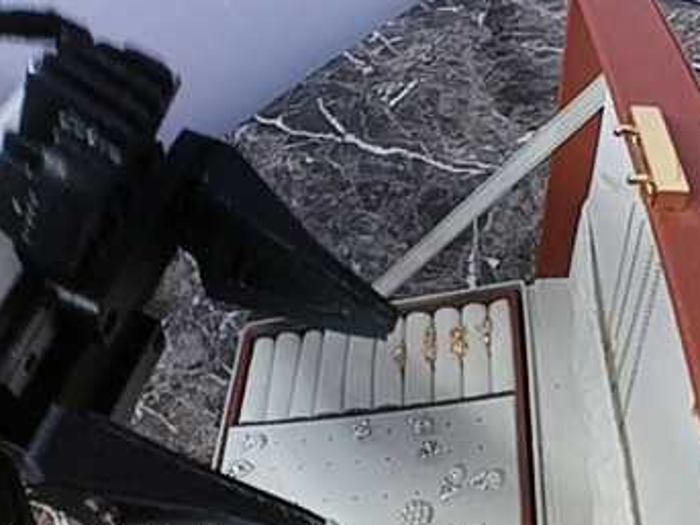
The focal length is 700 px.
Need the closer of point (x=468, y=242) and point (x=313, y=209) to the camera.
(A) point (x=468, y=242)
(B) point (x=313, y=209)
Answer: (A) point (x=468, y=242)
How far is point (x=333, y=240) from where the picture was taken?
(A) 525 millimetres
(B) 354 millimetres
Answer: (A) 525 millimetres
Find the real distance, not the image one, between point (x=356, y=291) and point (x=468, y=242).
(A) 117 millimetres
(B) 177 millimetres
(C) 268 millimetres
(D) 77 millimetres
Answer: (C) 268 millimetres
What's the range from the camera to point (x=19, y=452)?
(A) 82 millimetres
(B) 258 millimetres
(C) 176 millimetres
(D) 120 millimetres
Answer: (C) 176 millimetres
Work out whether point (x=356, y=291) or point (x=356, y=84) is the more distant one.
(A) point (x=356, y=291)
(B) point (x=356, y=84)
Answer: (B) point (x=356, y=84)
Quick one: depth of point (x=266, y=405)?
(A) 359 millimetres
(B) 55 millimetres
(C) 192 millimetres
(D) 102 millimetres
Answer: (A) 359 millimetres
